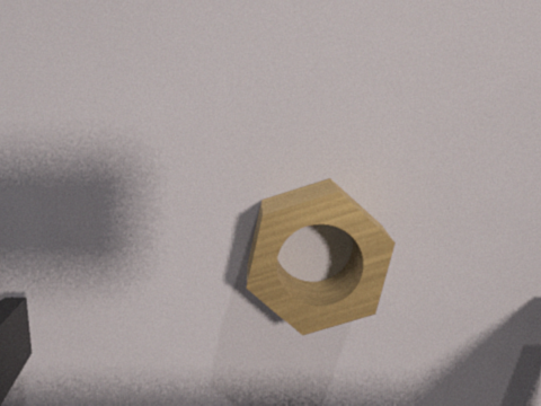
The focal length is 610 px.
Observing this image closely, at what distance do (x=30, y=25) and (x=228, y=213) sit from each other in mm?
54

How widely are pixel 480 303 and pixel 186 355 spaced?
65 millimetres

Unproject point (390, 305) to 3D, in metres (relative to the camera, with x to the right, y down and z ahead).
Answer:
(0.026, 0.022, 0.134)

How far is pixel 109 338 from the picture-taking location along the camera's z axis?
0.439 ft

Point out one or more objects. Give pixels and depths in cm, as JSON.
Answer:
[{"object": "nut", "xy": [334, 291], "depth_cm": 12.4}]

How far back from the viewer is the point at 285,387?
5.41 inches

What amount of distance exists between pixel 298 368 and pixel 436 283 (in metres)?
0.036

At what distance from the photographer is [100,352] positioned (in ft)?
0.441

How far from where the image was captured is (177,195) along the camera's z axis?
0.416ft

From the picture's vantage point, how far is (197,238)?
0.129 m

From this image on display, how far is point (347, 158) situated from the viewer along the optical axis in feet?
0.413

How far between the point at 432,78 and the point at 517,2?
0.069ft

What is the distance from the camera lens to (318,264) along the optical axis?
0.430 ft

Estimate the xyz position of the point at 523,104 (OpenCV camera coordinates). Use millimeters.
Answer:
(51, -20, 124)

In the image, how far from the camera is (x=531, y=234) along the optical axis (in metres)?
0.131
